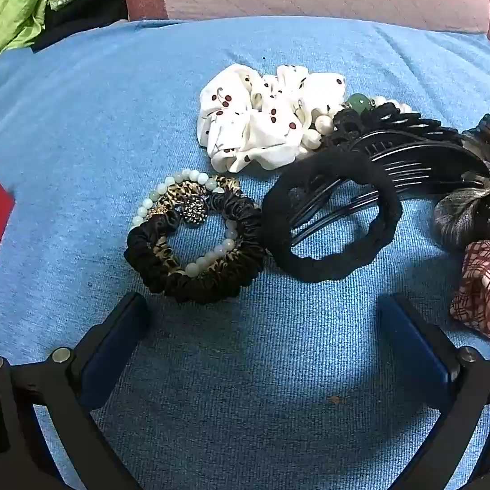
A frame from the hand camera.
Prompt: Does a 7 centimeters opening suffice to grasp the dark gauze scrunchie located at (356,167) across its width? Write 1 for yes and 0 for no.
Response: 1

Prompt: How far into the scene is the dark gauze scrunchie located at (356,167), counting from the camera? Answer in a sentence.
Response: The range from the camera to the dark gauze scrunchie located at (356,167) is 9.2 centimeters.

